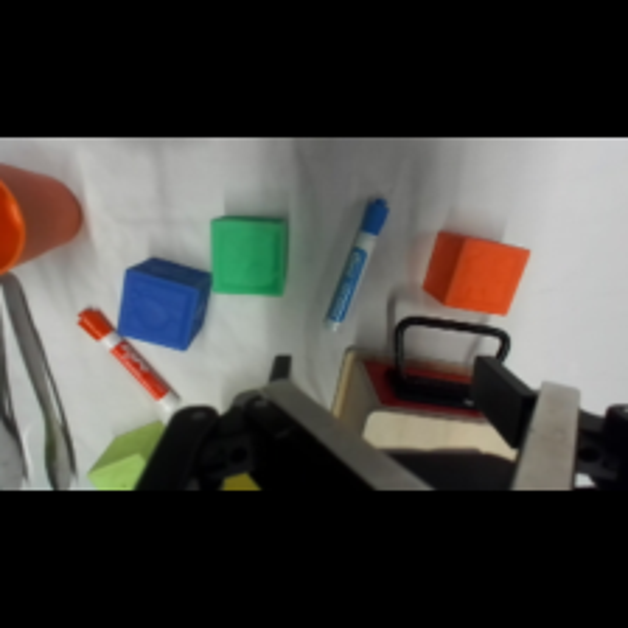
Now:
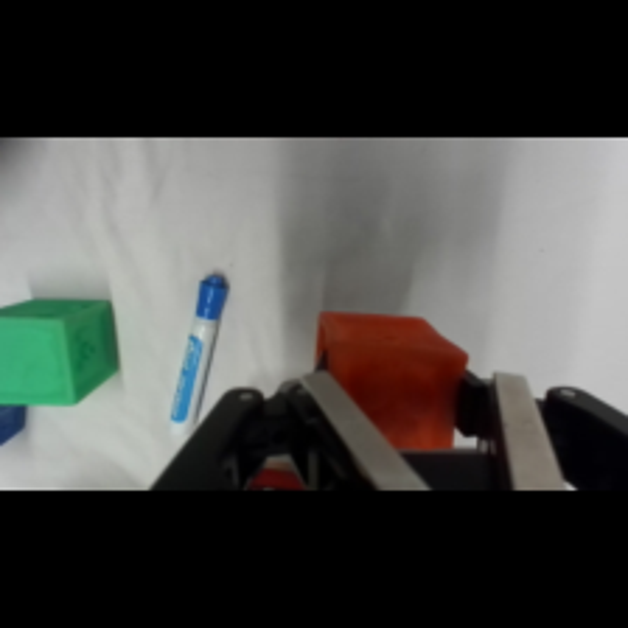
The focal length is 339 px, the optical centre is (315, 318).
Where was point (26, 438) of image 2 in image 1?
[204, 335]
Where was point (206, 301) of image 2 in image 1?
[376, 220]
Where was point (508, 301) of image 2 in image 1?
[612, 227]
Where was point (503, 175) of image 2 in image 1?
out of view
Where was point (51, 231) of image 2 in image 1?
[248, 155]
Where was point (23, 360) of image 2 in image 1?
[249, 256]
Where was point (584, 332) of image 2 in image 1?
out of view
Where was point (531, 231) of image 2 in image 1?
out of view
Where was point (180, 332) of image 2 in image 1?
[341, 247]
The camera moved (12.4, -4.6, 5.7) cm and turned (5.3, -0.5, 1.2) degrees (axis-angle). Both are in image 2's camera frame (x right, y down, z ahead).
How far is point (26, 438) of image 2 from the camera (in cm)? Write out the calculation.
Same point in image 1: (204, 335)
Lens distortion: small
Corrected for the turn = (204, 335) rotated by (-5.3, 0.5, -1.2) degrees = (207, 369)
Shift in x = 207 − 26 = 181 px
Pixels from centre = 207 − 315 = -108 px
Depth = (focal length × move right − pixels from centre × move ahead) / shift = (339 × 12.4 − (-108) × 5.7) / 181 = (4203.6 − (-615.6)) / 181 = 4819.2 / 181 = 26.6 cm
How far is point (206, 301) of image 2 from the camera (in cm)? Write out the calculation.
Same point in image 1: (376, 220)
Lens distortion: small
Corrected for the turn = (376, 220) rotated by (-5.3, 0.5, -1.2) degrees = (376, 252)
Shift in x = 376 − 206 = 170 px
Pixels from centre = 376 − 315 = 61 px
Depth = (focal length × move right − pixels from centre × move ahead) / shift = (339 × 12.4 − 61 × 5.7) / 170 = (4203.6 − 347.7) / 170 = 3855.9 / 170 = 22.7 cm
